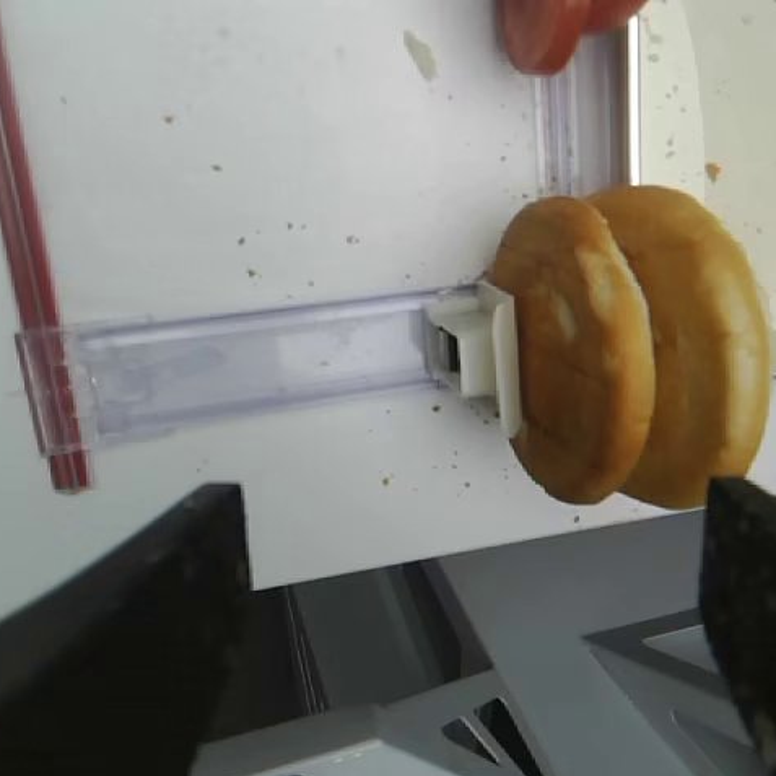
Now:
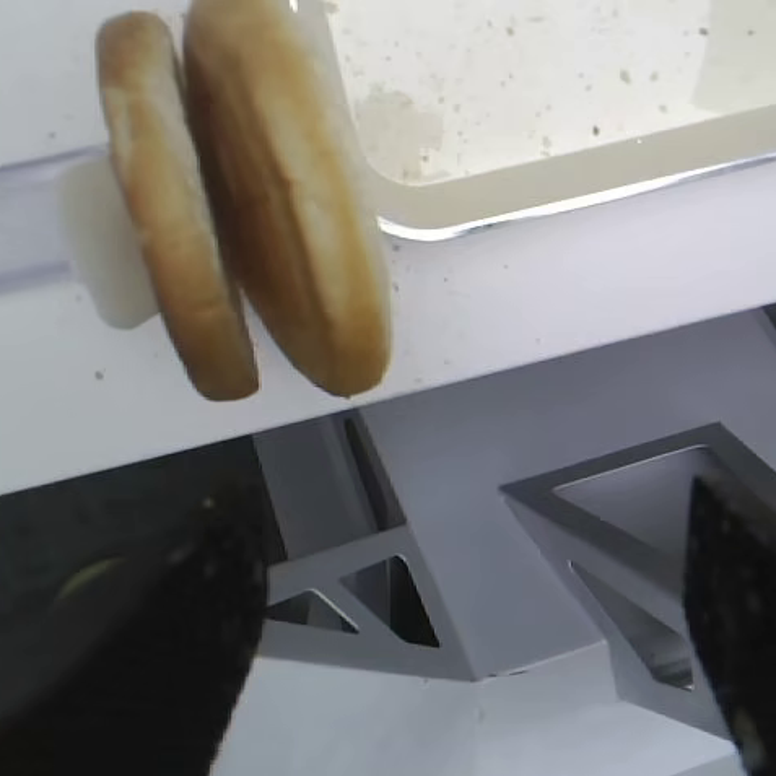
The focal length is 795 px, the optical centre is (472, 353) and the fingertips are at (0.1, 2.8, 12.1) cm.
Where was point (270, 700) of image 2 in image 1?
out of view
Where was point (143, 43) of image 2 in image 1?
[599, 222]
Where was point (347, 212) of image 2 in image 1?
[765, 361]
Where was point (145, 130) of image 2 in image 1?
[621, 285]
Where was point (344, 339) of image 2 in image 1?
[731, 456]
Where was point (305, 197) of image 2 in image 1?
[738, 346]
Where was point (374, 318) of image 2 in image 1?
[757, 441]
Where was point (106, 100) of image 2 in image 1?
[577, 260]
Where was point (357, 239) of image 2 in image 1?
[766, 382]
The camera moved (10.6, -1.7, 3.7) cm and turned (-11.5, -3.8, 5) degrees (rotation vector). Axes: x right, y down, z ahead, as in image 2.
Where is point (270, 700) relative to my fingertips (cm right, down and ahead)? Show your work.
In image 1: out of view, so can't triangulate
Estimated depth ≈ 30.9 cm
Right of the camera ≈ -7.7 cm
Down from the camera ≈ 13.4 cm
Offset = (right, down, depth) - fingertips = (-7.7, 13.4, 30.9) - (0.1, 2.8, 12.1) = (-7.8, 10.6, 18.8) cm
Between the fingers? no
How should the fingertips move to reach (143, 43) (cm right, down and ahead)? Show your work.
In image 1: (599, 222)
Lens distortion: small
With the camera's turn undone = (599, 222) rotated by (11.5, 3.8, -5) degrees = (643, 33)
Parallax in x = 643 - 143 = 500 px
Pixels from centre = 643 - 472 = 171 px
Depth = (focal length · move right - pixels from centre · move ahead) / parallax = (795 · 10.6 - 171 · 3.7) / 500 = (8427 - 632.7) / 500 = 7794.3 / 500 = 15.6 cm
Right of the camera = (x - centre x) · depth / focal length = (143 - 472) · 15.6 / 795 = -6.5 cm
Down from the camera = (y - centre y) · depth / focal length = (43 - 353) · 15.6 / 795 = -6.1 cm
Offset = (right, down, depth) - fingertips = (-6.5, -6.1, 15.6) - (0.1, 2.8, 12.1) = (-6.6, -8.9, 3.5) cm
Between the fingers? no
